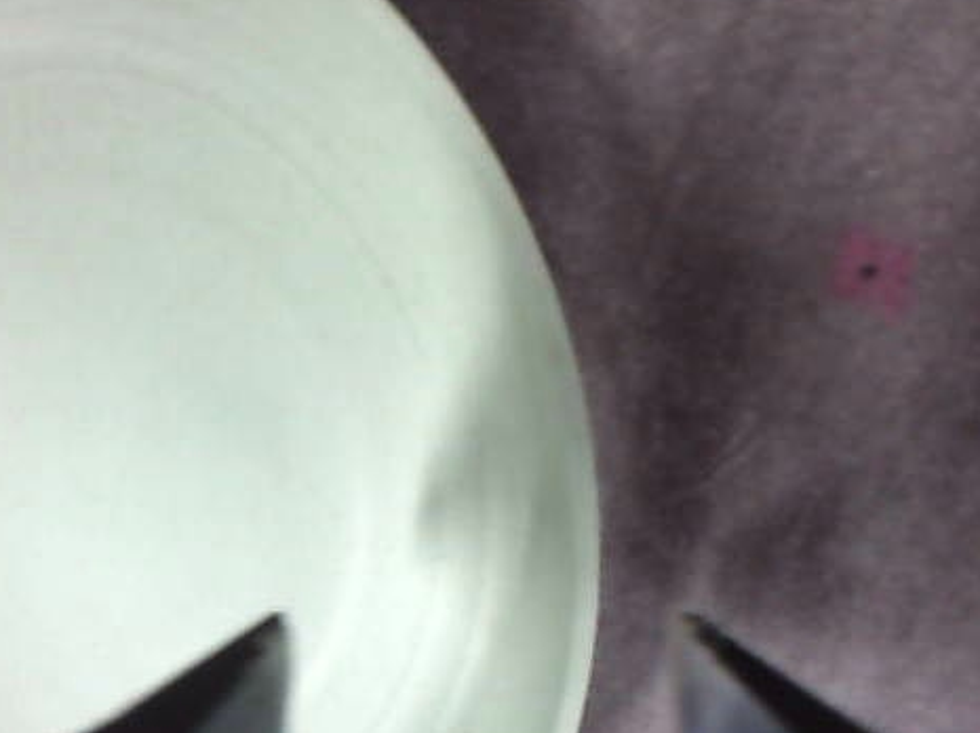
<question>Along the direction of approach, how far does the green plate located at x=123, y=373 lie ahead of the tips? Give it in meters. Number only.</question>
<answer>0.06</answer>
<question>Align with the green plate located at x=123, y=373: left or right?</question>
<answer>left</answer>
